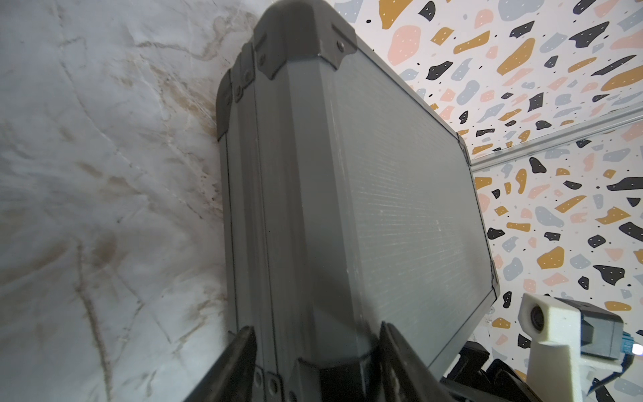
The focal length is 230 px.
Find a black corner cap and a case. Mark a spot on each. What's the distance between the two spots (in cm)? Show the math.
Black corner cap: at (300, 29), depth: about 10.4 cm
Case: at (356, 238), depth: about 9.3 cm
Offset in the image plane: about 9.2 cm
Depth offset = 10.4 - 9.3 = 1.1 cm
Distance = sqrt(offset in the image plane^2 + depth offset^2) = sqrt(9.2^2 + 1.1^2) = 9.3 cm
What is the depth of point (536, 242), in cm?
59.6
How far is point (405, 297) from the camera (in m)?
0.113
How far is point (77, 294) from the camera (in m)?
0.105
